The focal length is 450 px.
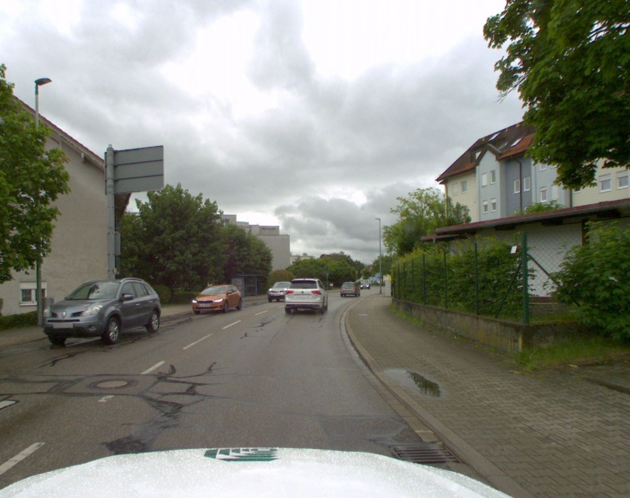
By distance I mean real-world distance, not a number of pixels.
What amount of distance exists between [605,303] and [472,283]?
4569 mm

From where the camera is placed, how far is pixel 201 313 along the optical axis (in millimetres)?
22213

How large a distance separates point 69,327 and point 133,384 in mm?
5448

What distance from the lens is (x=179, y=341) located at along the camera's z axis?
35.8 feet

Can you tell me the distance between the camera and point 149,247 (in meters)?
29.9

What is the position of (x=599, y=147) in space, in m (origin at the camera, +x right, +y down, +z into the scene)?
(5.21, -1.85, 9.77)

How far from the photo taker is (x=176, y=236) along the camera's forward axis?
30629mm

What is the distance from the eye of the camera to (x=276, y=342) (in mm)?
10989

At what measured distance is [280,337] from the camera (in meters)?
12.2

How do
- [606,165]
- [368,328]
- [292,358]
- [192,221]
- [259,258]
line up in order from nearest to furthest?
[292,358] < [606,165] < [368,328] < [192,221] < [259,258]

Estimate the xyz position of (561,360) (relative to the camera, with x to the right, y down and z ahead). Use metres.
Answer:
(3.69, 1.73, 7.65)

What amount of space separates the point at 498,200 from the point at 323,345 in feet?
141

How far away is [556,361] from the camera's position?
25.0 ft

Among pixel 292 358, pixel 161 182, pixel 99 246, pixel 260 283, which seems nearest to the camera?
pixel 292 358

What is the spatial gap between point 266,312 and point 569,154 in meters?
13.8

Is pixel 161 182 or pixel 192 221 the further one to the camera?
pixel 192 221

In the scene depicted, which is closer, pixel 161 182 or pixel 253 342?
pixel 253 342

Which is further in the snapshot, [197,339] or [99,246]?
[99,246]

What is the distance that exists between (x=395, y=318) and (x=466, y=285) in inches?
206

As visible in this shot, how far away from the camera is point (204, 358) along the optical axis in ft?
27.9

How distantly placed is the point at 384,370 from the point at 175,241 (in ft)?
85.1

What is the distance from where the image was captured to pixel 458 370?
7.69 m

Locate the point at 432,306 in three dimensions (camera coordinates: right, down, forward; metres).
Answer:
(3.26, 1.69, 13.86)
